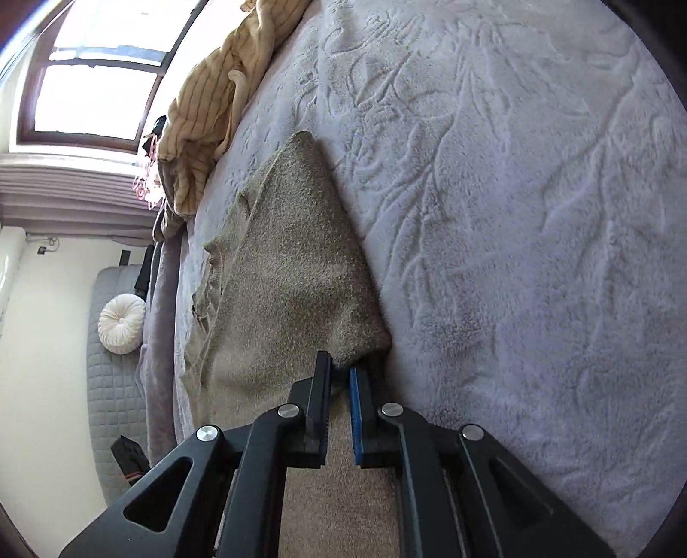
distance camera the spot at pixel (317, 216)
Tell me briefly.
Roughly 124 mm.

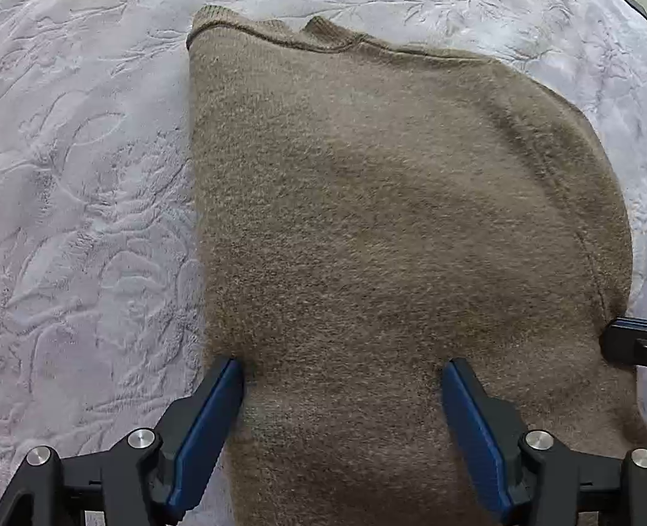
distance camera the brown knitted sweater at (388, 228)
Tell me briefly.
Roughly 134 mm.

